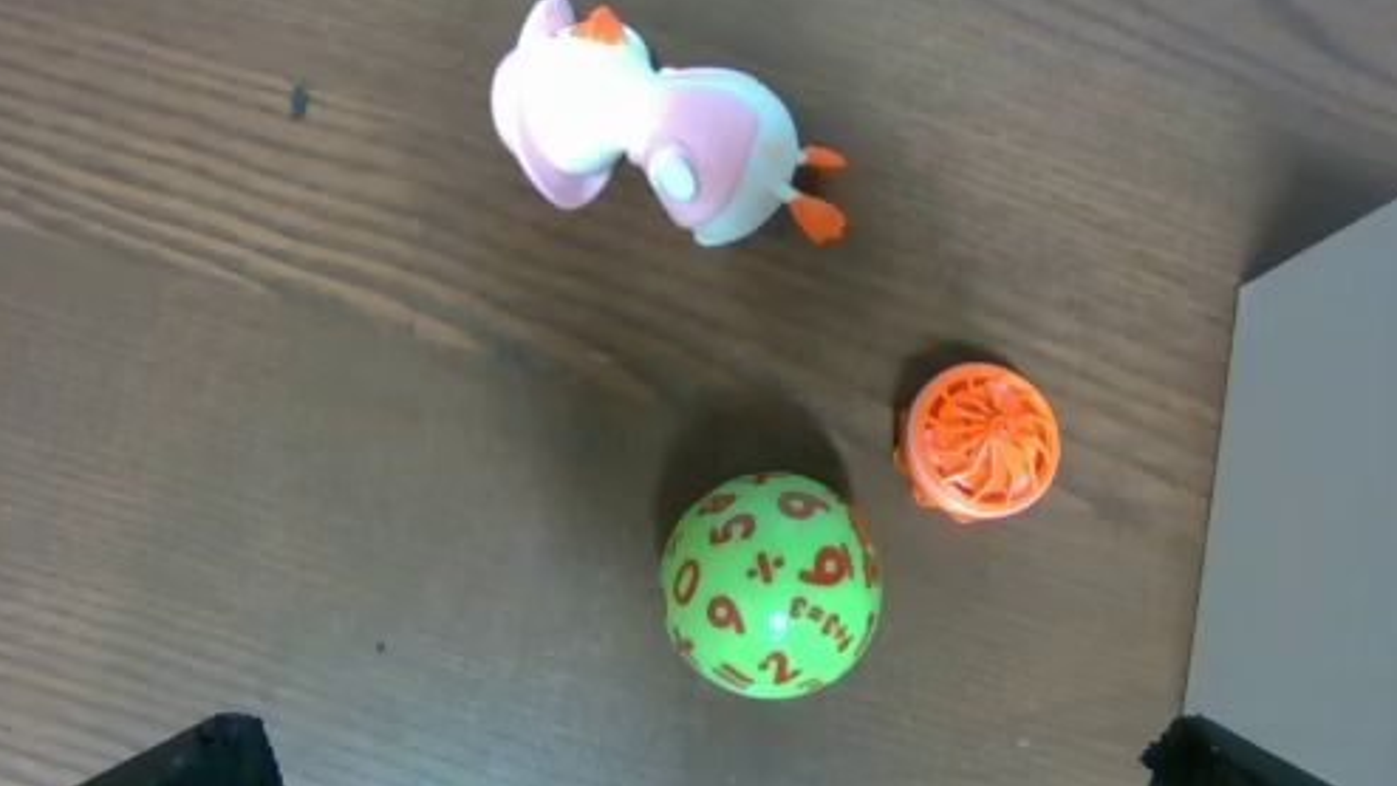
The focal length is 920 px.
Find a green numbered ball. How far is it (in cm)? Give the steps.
Location: (767, 572)
Opposite edges: (772, 473), (772, 696)
Size in pixels = 696 - 473 = 223 px
Physical size: about 6.2 cm
Distance = focal length * physical size / size in pixels = 920 * 6.2 / 223 = 25.6 cm
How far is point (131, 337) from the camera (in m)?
0.305
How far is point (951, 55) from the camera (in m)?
0.364
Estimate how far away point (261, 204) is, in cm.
32.0
